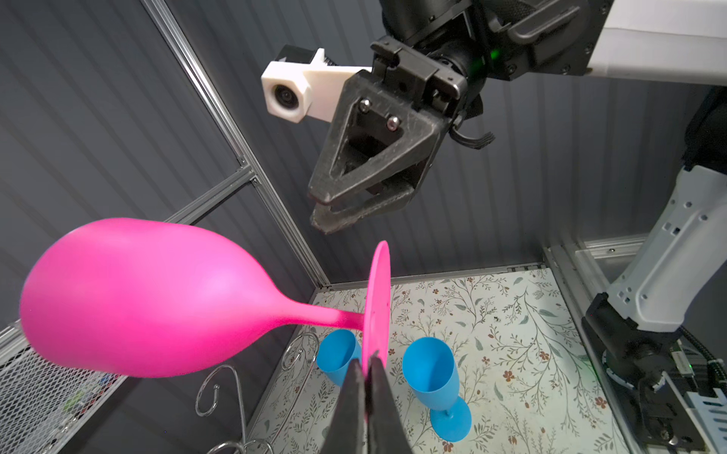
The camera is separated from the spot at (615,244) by 61.1 cm.
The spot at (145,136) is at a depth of 54.0 cm.
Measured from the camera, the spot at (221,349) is 12.3 cm away.
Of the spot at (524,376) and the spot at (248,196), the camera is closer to the spot at (524,376).
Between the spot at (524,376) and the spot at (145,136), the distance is 88.5 cm.
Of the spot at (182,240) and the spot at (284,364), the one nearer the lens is the spot at (182,240).
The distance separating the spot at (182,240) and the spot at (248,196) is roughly 68.4 cm.
